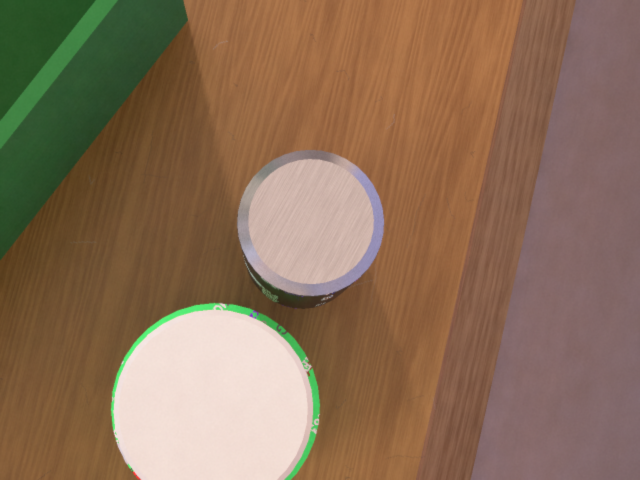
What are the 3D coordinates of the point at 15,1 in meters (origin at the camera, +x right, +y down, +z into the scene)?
(-0.141, -0.111, 0.595)

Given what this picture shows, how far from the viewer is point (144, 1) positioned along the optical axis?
51.1cm

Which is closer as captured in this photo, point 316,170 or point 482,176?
point 316,170

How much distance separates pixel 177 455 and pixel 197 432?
0.035 feet

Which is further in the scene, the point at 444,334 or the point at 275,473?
the point at 444,334

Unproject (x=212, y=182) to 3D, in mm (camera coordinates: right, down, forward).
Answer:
(-50, -27, 594)

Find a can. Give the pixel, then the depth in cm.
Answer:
(309,227), 45.9 cm

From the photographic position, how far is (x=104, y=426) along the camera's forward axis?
0.582 metres

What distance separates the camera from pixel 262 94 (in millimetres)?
598

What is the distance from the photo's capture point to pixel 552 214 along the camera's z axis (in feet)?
4.584

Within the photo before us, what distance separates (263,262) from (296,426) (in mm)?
59

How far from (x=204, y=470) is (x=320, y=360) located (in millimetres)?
148

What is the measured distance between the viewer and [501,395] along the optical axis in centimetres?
144.4

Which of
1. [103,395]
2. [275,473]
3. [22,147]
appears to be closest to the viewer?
[275,473]

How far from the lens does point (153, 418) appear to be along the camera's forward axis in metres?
0.449

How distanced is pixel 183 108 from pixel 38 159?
0.090 m

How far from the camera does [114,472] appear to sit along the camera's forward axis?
580 mm

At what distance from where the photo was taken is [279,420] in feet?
1.480
